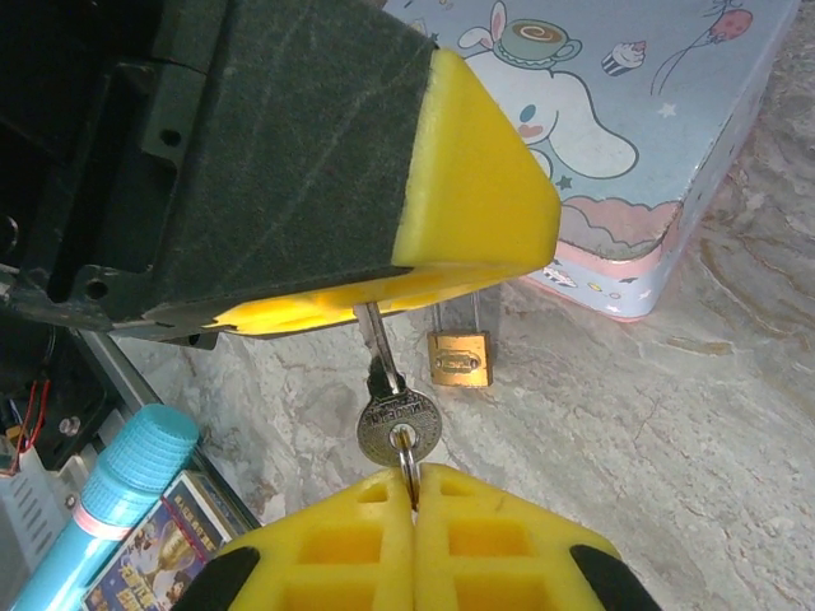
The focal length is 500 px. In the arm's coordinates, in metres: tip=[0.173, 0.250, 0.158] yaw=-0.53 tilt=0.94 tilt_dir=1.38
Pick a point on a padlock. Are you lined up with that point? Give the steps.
Padlock: at (460, 353)
Going straight down, the gripper lands at: (552, 513)
Gap right in the image ≈ -0.030 m
Gap up in the image ≈ 0.071 m
Image right, in the arm's axes = (cos(yaw), sin(yaw)) = (cos(-0.53), sin(-0.53)) = (0.863, -0.506)
Image up, in the arm's axes = (-sin(yaw), cos(yaw)) = (0.506, 0.863)
Move = gap right · image right + gap up · image up = -0.030 · (0.863, -0.506) + 0.071 · (0.506, 0.863) = (0.010, 0.076) m
New position = tip + move = (0.173, 0.250) + (0.010, 0.076) = (0.183, 0.326) m
Length of the move = √(0.010² + 0.076²) = 0.077 m
Lined up (within 0.02 m)? 0.077 ≥ 0.02, so no
